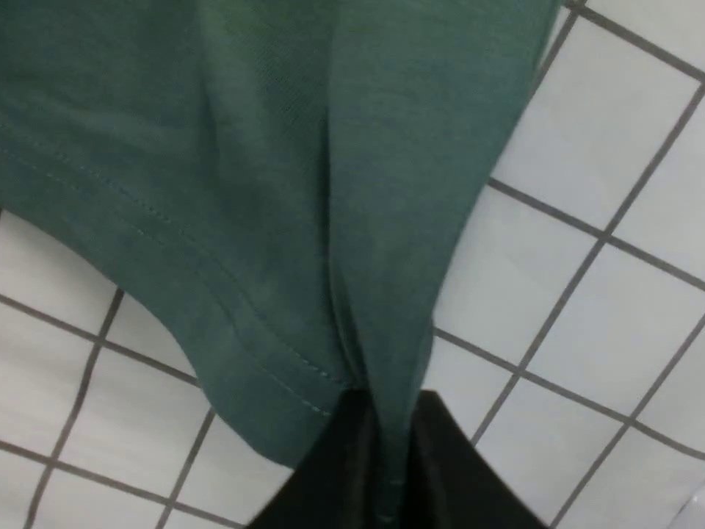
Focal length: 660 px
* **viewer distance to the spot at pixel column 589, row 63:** 6.8 inches
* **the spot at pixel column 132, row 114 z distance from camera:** 6.8 inches
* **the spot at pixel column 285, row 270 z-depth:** 6.8 inches
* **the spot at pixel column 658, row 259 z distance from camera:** 7.5 inches
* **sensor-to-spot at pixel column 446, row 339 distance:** 8.0 inches
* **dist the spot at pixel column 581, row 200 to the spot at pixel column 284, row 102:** 3.4 inches
